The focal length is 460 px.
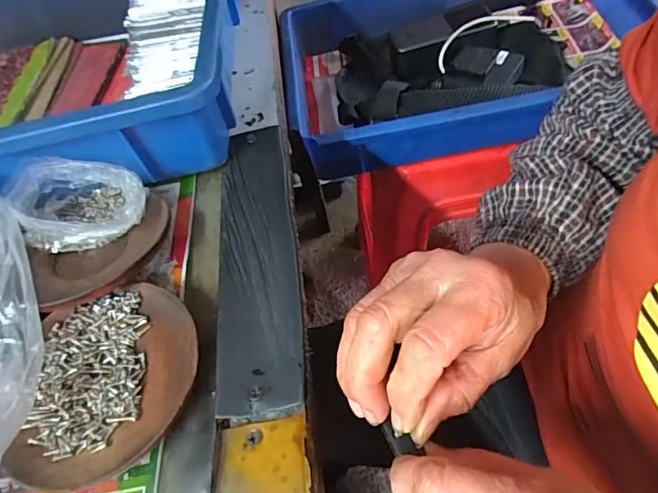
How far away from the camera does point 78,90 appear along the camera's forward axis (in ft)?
1.503

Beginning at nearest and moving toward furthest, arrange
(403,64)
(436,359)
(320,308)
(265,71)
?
(436,359)
(265,71)
(403,64)
(320,308)

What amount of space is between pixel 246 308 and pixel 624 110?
0.283 meters

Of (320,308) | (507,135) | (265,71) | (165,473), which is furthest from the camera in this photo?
(320,308)

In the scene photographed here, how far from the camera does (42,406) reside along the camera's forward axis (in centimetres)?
25.9

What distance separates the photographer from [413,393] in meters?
0.188

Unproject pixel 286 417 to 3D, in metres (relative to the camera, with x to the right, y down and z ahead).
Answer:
(-0.022, 0.091, 0.244)

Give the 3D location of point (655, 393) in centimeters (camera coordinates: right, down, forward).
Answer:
(15.9, 7.2, 22.1)

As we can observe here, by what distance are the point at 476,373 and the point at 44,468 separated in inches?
8.70

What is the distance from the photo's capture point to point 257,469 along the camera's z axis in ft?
0.760

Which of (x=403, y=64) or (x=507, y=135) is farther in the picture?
(x=403, y=64)

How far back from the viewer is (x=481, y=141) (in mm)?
506

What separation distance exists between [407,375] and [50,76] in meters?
0.467

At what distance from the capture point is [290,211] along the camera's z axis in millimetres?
329

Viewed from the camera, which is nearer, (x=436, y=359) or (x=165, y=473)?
(x=436, y=359)

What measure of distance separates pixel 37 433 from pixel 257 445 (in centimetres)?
12.1

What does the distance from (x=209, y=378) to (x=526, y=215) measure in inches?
8.38

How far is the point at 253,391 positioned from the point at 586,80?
308 mm

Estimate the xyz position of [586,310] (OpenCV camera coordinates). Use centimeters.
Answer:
(15.8, 3.9, 27.8)

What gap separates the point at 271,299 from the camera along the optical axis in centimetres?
27.9

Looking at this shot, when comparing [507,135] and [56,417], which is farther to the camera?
[507,135]

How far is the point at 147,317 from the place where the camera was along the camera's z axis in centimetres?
28.5

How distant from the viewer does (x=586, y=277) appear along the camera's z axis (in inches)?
11.17
